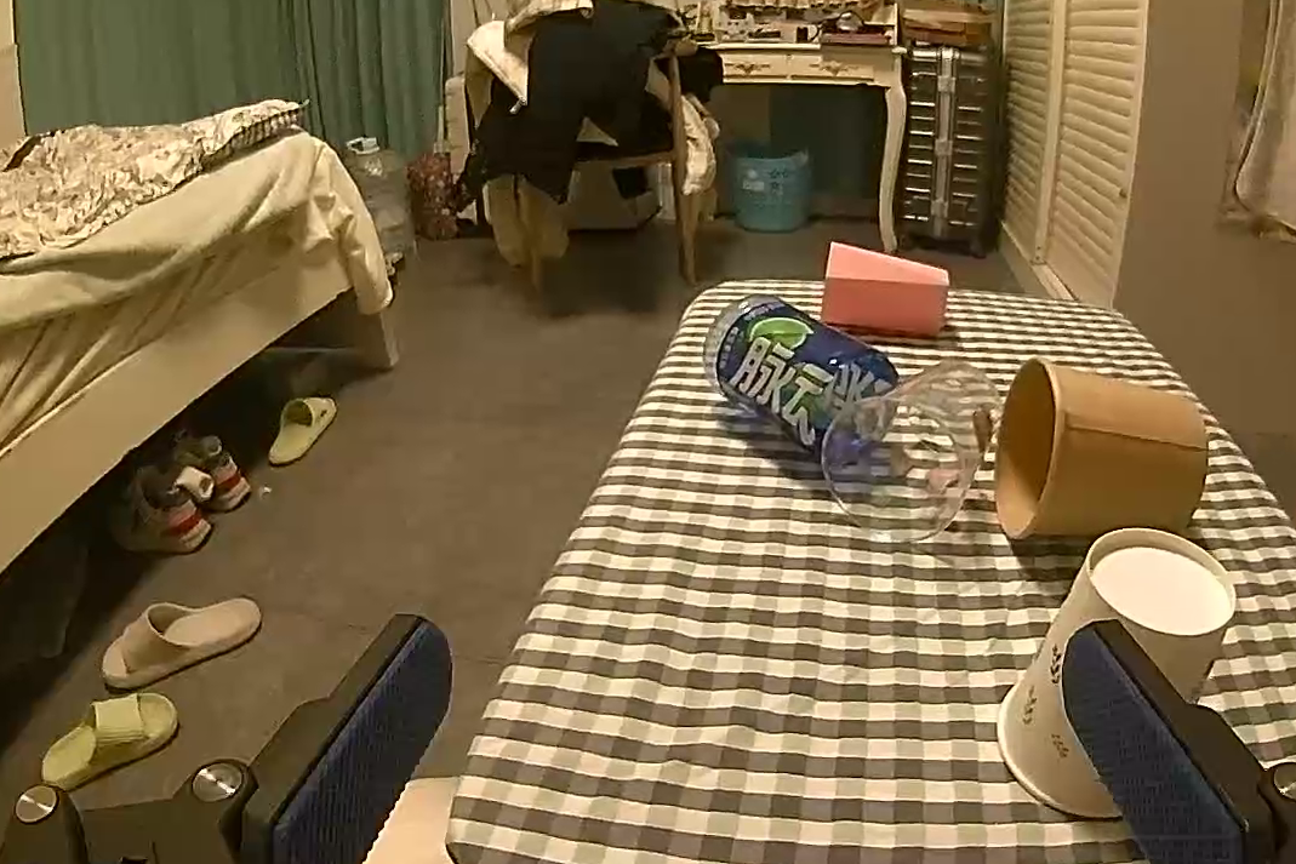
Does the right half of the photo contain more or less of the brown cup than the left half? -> more
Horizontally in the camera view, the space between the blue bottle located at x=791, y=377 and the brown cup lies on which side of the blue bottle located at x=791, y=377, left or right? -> right
